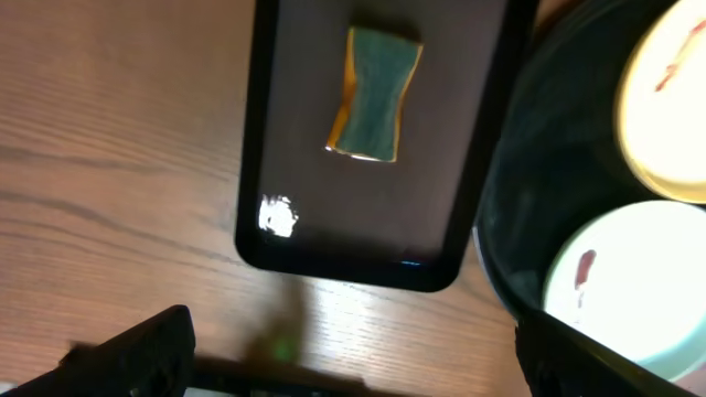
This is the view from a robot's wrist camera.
- Sideways distance, fingertips to the sponge?
- 15 mm to the right
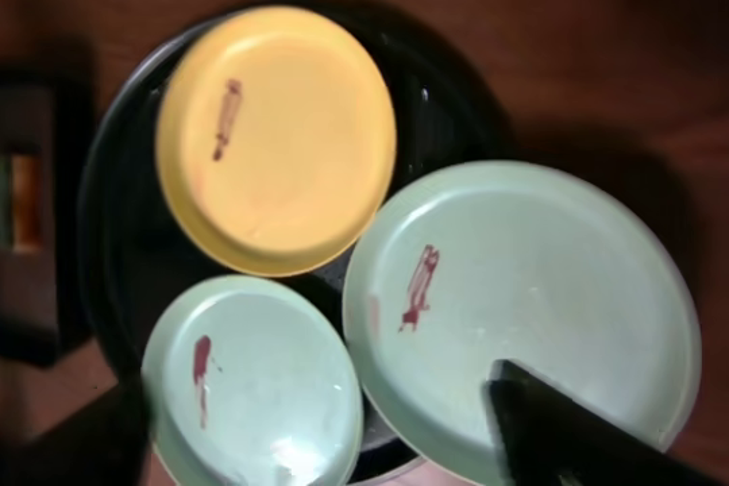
- Sideways distance, fingertips to the yellow plate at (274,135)?
- 28 mm to the left
